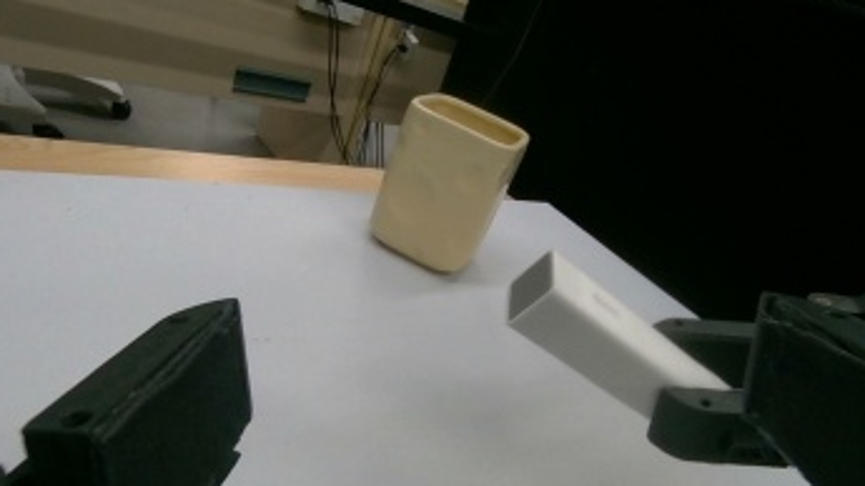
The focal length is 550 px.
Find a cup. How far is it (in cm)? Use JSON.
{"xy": [460, 144], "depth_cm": 36.3}
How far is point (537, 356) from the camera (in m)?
0.37
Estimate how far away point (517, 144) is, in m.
0.38
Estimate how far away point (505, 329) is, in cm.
38.6
